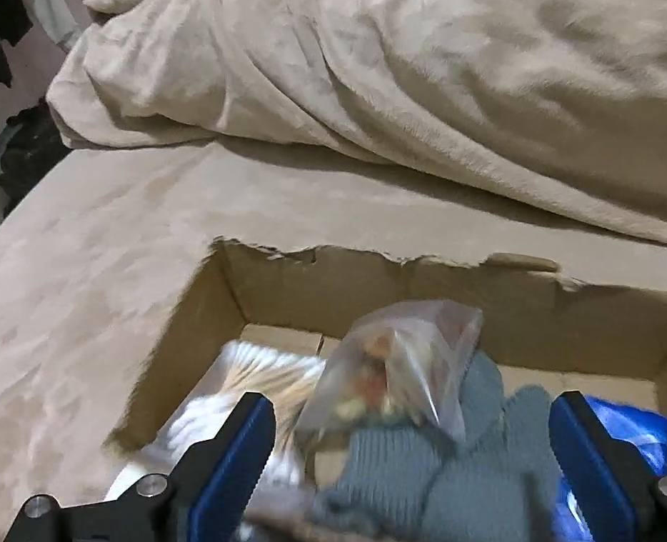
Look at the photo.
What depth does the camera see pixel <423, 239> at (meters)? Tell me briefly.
In camera coordinates, pixel <423, 239> has a depth of 0.303 m.
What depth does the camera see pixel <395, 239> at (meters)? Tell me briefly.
In camera coordinates, pixel <395, 239> has a depth of 0.308 m.
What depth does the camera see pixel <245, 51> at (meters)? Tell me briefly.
In camera coordinates, pixel <245, 51> has a depth of 0.353 m.
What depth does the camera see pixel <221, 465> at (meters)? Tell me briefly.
In camera coordinates, pixel <221, 465> has a depth of 0.085 m.
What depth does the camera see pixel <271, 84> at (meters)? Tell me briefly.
In camera coordinates, pixel <271, 84> has a depth of 0.353 m.
